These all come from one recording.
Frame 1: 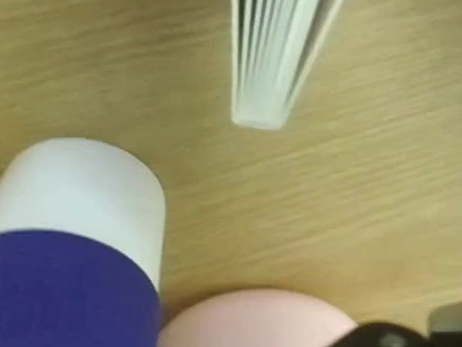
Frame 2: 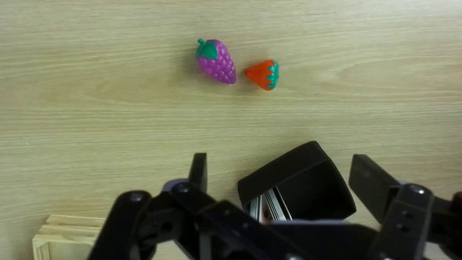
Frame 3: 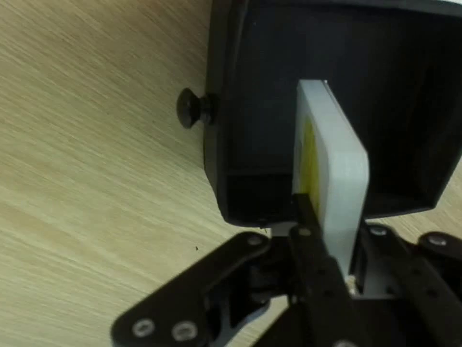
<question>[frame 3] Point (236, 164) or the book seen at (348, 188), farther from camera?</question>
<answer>I'd go with point (236, 164).</answer>
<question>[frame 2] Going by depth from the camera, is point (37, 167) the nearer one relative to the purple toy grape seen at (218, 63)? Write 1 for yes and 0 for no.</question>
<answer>0</answer>
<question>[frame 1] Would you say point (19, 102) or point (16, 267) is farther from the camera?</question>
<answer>The farther one is point (19, 102).</answer>
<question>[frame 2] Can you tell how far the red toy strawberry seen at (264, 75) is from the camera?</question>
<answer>It's 0.386 metres away.</answer>
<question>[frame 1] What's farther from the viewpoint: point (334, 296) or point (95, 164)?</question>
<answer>I think point (334, 296).</answer>
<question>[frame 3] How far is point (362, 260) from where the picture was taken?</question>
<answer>Point (362, 260) sits about 0.125 metres away.</answer>
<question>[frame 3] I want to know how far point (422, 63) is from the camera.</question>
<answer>0.252 metres, roughly.</answer>
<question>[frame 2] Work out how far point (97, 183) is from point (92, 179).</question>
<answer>roughly 0.011 metres</answer>
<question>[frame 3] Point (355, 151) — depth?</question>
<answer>0.122 metres, roughly.</answer>
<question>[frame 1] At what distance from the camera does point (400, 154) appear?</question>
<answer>Approximately 0.322 metres.</answer>
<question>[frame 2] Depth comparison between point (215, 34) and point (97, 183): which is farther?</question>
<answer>Point (97, 183) is further.</answer>
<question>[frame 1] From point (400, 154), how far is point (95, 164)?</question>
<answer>It comes to 0.122 metres.</answer>
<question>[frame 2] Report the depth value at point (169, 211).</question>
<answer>It's roughly 0.111 metres from the lens.</answer>
